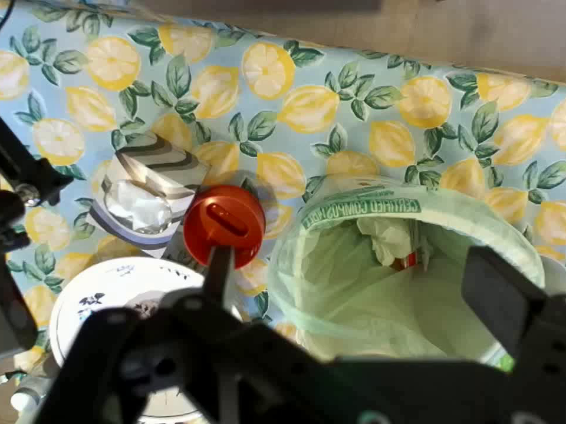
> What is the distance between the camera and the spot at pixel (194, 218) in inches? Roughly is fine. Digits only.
26
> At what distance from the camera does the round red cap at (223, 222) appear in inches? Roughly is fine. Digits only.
27
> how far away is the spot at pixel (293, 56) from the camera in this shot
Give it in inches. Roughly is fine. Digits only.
24
